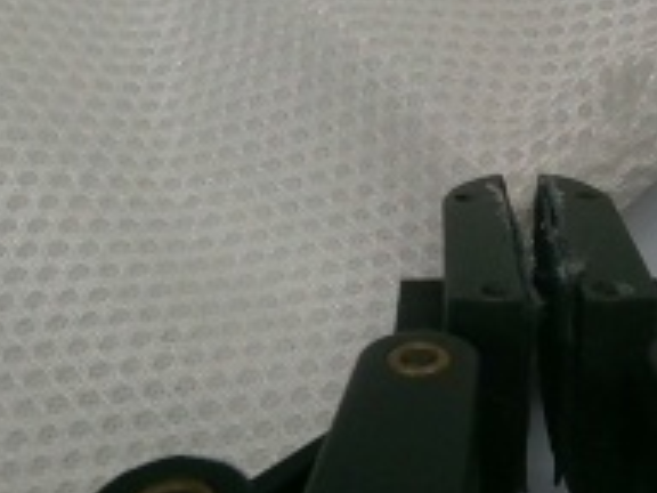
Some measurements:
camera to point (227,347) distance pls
0.107 m
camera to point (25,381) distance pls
0.109 m
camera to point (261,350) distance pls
0.105 m
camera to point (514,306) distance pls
0.072 m
